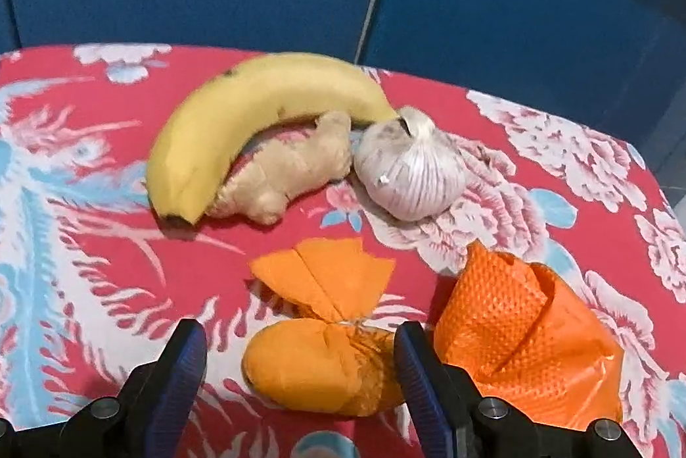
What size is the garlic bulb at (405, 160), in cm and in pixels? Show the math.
Actual span ≈ 5.0 cm
Endpoints: (383, 123), (439, 215)
Span in the image = √((439 − 383)² + (215 − 123)²) = 108 px
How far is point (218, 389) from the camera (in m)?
0.13
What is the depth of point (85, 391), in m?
0.12
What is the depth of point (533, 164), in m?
0.24
